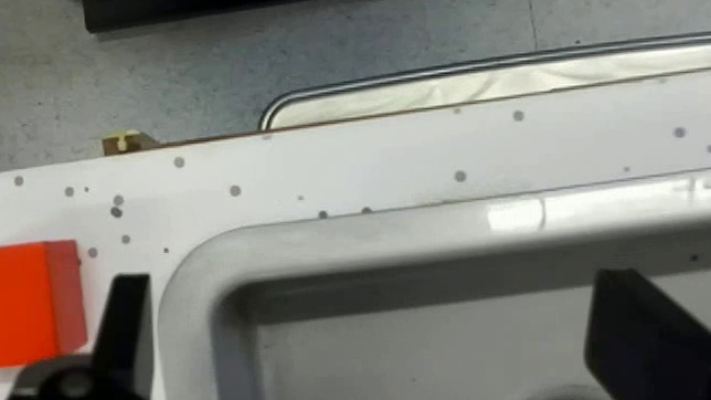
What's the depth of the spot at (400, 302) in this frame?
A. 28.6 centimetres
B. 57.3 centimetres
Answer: A
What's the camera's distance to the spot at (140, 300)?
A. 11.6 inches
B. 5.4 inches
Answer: B
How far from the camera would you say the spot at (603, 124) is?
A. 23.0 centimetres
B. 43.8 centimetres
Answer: A
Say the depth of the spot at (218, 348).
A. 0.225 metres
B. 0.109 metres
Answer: A
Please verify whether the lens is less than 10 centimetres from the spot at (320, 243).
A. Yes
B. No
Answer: B
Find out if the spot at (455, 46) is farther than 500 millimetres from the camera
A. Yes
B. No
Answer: A
